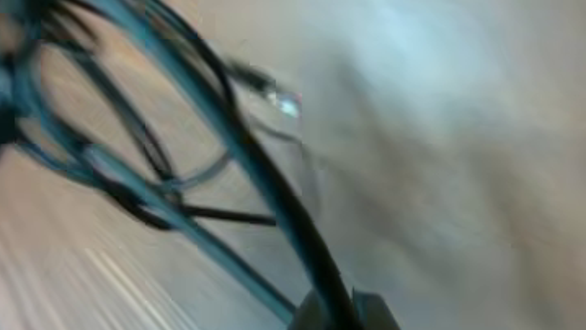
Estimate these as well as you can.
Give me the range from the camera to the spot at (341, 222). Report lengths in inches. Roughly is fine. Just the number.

11

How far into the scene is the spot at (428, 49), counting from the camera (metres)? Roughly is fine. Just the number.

0.27

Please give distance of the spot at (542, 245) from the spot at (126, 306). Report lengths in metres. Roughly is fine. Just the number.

0.30

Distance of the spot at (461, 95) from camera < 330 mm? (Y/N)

Y

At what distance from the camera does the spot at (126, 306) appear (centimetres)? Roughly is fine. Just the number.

41

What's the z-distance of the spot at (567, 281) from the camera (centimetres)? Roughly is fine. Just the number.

21

